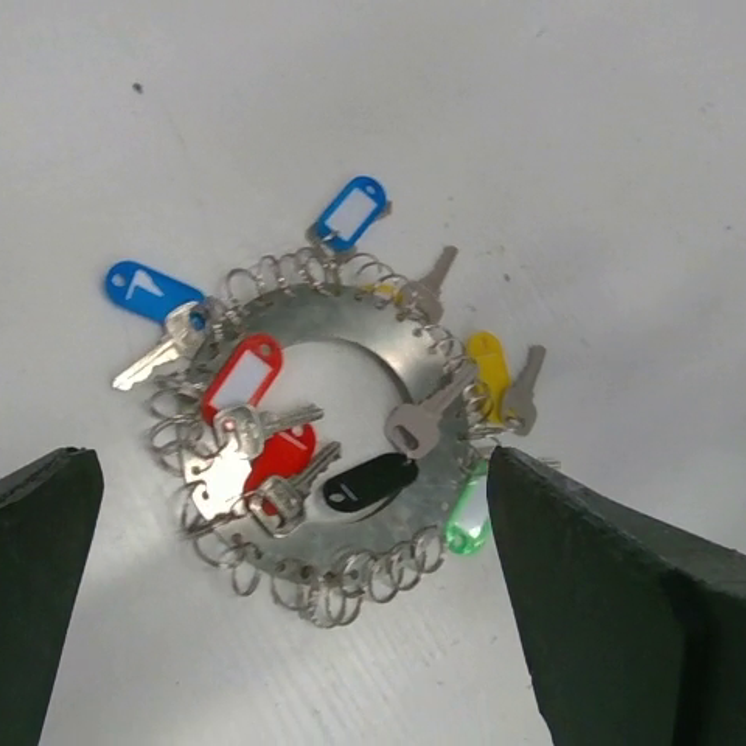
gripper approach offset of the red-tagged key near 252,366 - 12 cm.
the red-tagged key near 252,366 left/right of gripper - Left.
